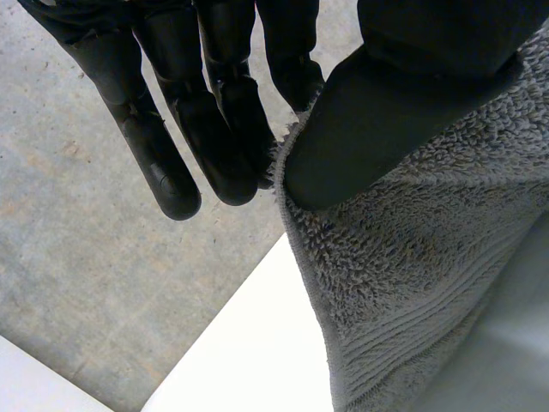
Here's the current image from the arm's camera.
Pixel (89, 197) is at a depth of 62.3 centimetres.
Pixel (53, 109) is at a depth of 60.9 centimetres.
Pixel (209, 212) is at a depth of 67.6 centimetres.
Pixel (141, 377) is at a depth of 64.5 centimetres.
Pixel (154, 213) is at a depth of 65.1 centimetres.
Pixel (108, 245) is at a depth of 63.0 centimetres.
